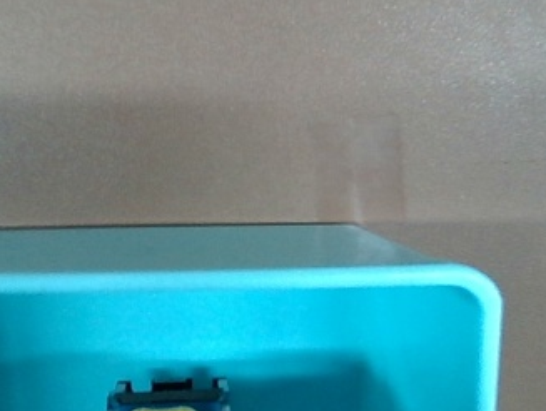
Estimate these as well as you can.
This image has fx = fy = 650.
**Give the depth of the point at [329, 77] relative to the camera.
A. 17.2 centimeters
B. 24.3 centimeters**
A. 17.2 centimeters

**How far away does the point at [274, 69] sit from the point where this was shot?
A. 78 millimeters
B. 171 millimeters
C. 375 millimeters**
B. 171 millimeters

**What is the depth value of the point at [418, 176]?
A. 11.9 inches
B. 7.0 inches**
B. 7.0 inches

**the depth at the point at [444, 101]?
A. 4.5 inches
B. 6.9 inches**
B. 6.9 inches

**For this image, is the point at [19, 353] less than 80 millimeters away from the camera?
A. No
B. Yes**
A. No

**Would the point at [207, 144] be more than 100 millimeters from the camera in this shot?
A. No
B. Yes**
B. Yes

